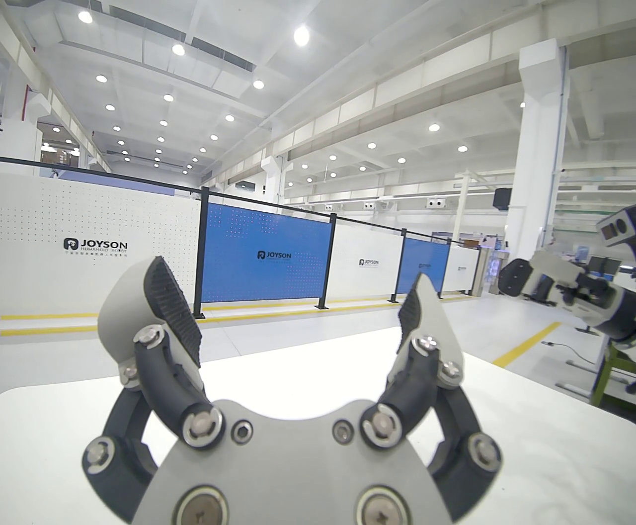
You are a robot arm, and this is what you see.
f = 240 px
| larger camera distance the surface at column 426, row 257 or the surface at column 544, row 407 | The surface at column 426, row 257. |
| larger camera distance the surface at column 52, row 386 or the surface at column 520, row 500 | The surface at column 52, row 386. |
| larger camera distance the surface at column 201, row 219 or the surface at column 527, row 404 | The surface at column 201, row 219. |
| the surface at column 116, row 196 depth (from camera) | 67.2 inches. |
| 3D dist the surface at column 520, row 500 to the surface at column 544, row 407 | 11.8 inches. |
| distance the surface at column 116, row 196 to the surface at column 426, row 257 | 168.9 inches. |
